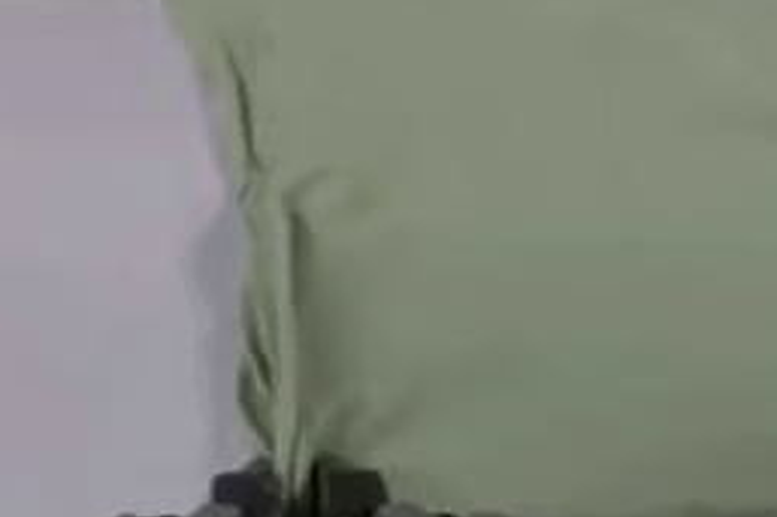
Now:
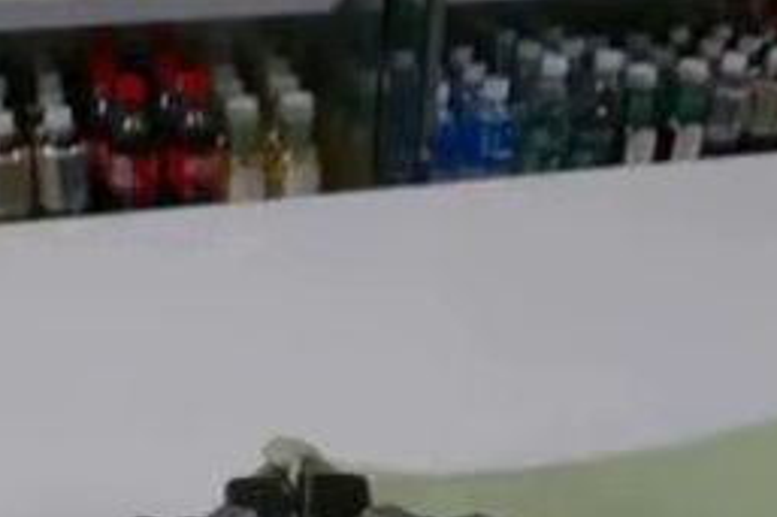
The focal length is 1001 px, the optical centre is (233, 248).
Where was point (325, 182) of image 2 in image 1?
hidden
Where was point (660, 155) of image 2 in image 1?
out of view
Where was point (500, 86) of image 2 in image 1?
out of view
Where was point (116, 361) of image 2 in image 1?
out of view
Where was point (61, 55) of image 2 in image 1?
out of view
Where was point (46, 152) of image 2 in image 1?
out of view
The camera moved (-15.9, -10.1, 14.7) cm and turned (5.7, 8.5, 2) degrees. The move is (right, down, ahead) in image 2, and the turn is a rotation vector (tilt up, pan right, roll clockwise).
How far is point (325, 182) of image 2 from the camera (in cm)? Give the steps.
Match in image 1: hidden, so can't triangulate
Depth ~ 129.3 cm
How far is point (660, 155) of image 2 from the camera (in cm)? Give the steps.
Match in image 1: out of view, so can't triangulate
Depth ~ 140.0 cm
